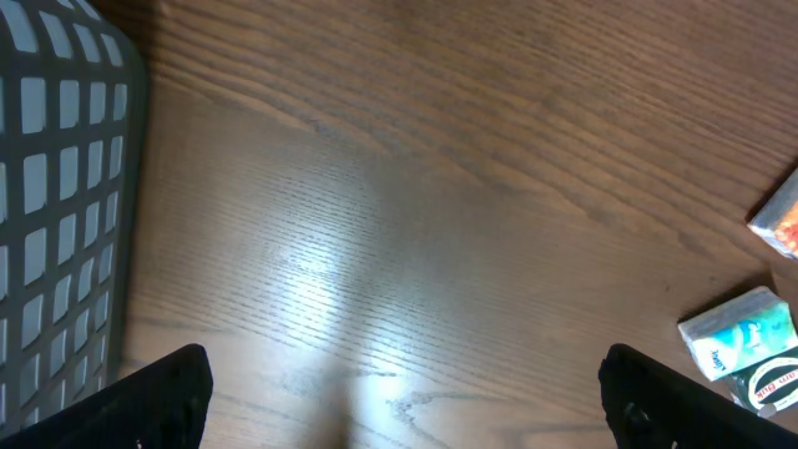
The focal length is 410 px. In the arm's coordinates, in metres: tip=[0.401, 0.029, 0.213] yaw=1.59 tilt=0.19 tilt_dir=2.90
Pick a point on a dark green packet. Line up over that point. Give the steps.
Dark green packet: pixel (763, 386)
Spot straight below the gripper: (385, 193)
Error right in the image ~ 0.326 m
Error up in the image ~ -0.165 m
Image right, in the arm's axes = (cos(yaw), sin(yaw)) = (cos(1.59), sin(1.59)) = (-0.019, 1.000)
Image up, in the arm's axes = (-sin(yaw), cos(yaw)) = (-1.000, -0.019)
Move = error right * image right + error up * image up = 0.326 * (-0.019, 1.000) + (-0.165) * (-1.000, -0.019) = (0.159, 0.329) m
Target = tip + move = (0.401, 0.029) + (0.159, 0.329) = (0.560, 0.358) m
Distance to move = sqrt(0.159**2 + 0.329**2) = 0.365 m
Lined up before moving (within 0.02 m)? 0.365 >= 0.02, so no
